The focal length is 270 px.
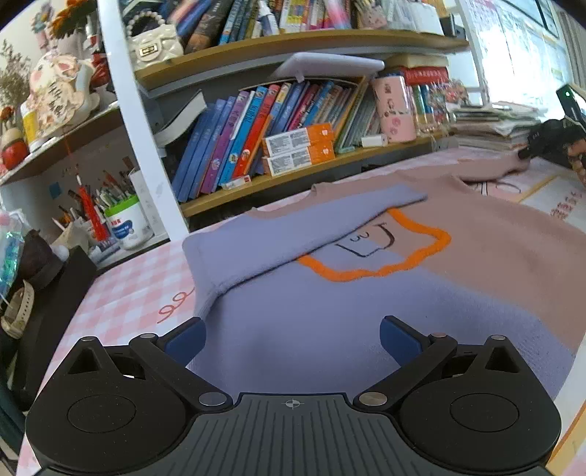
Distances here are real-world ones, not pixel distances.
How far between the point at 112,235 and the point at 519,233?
0.684 metres

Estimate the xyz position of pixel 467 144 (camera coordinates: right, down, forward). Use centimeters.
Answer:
(45.6, -28.3, 57.1)

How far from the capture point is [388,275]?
0.212 meters

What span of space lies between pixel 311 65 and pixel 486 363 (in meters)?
0.550

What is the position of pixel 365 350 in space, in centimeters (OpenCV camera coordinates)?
(4.4, 6.1, 15.7)

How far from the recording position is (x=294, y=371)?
0.158 metres

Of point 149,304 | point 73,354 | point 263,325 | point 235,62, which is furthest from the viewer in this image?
point 235,62

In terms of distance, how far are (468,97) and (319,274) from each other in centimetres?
83.0

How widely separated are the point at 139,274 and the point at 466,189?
1.650ft

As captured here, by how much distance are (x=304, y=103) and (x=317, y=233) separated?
385mm

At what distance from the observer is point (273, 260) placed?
0.276 metres

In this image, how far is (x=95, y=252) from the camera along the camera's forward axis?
0.507 m

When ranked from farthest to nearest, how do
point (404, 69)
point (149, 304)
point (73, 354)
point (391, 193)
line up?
point (404, 69)
point (391, 193)
point (149, 304)
point (73, 354)

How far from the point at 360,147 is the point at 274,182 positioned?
238 mm

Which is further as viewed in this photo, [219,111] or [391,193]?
[219,111]

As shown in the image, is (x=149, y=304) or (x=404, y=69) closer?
(x=149, y=304)

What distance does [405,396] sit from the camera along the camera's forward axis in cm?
6.0

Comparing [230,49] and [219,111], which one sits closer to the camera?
[230,49]

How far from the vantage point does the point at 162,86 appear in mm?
466

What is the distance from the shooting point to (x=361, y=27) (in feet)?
1.680

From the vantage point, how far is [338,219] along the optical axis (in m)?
0.329

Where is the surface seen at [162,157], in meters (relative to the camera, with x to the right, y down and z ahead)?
(-0.285, -0.204, 0.517)

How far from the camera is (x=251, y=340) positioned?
192mm
